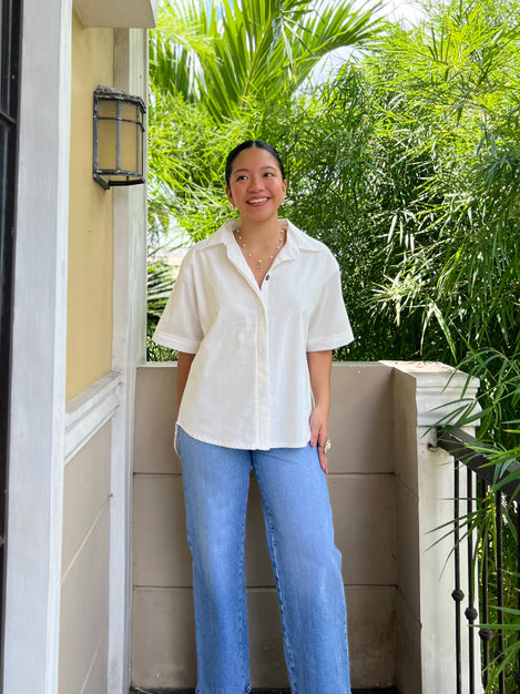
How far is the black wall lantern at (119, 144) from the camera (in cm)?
177.2
